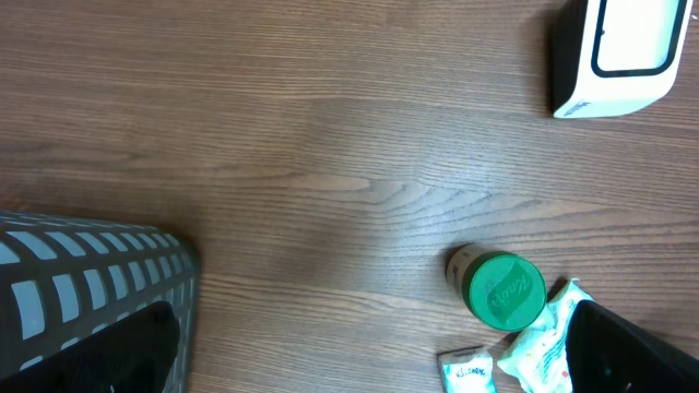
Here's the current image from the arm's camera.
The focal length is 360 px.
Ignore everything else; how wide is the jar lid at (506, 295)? about 0.064 meters
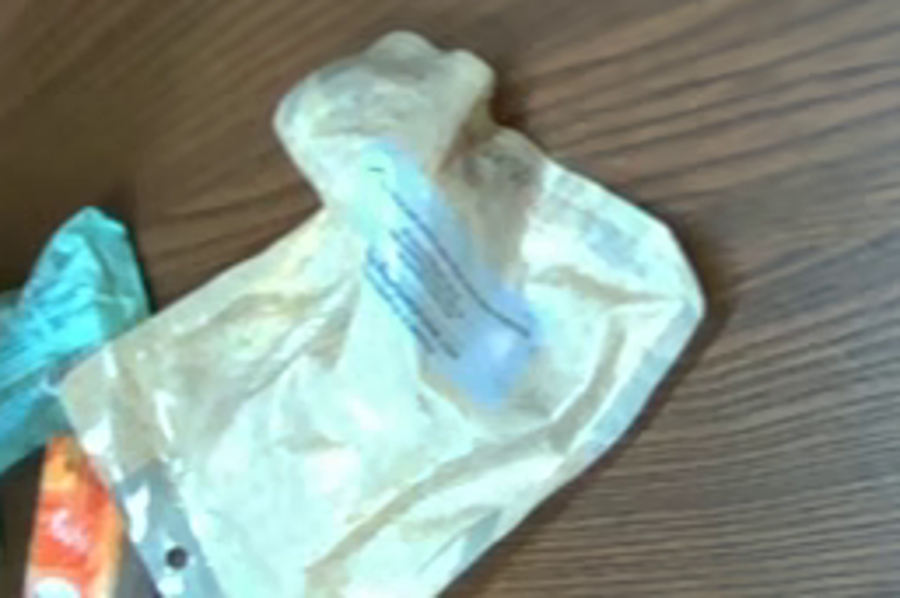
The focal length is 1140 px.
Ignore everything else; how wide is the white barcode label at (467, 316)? about 0.027 meters
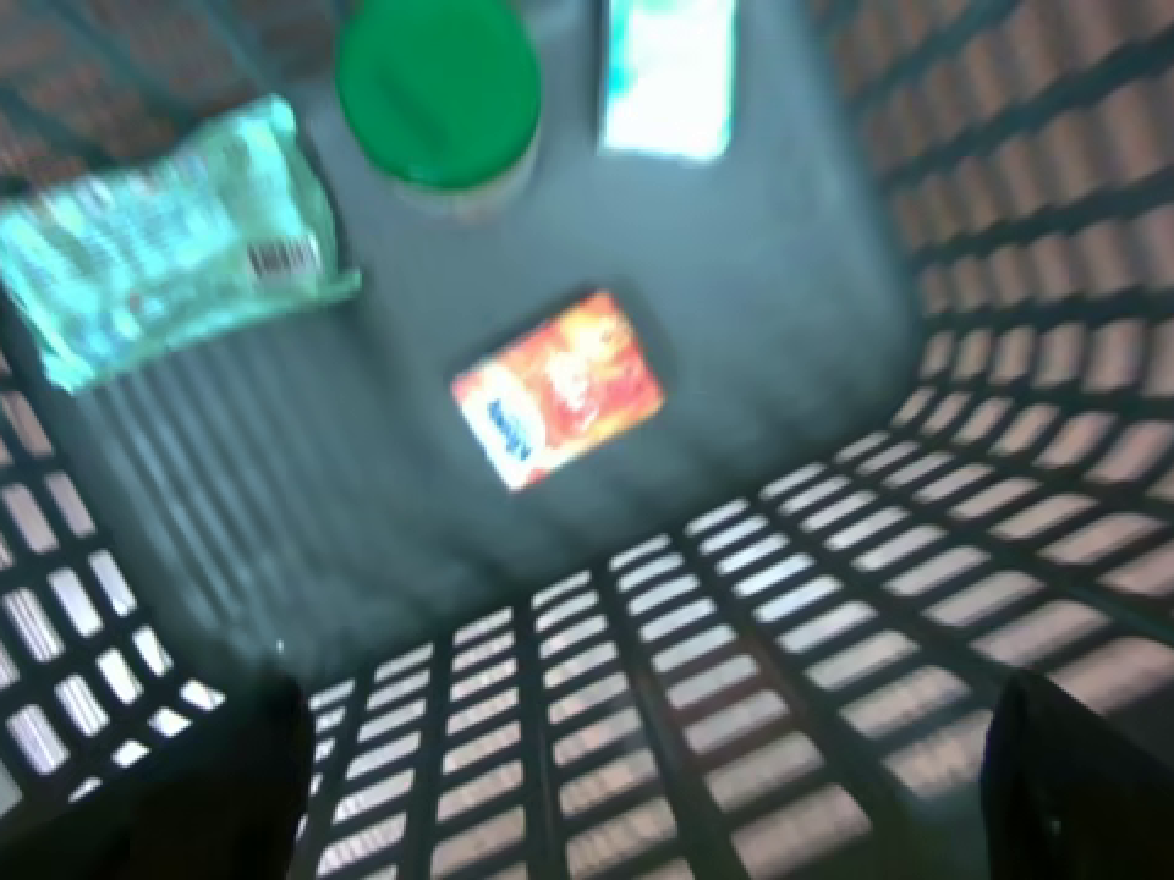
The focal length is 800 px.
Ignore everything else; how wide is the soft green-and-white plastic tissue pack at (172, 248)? about 0.066 meters
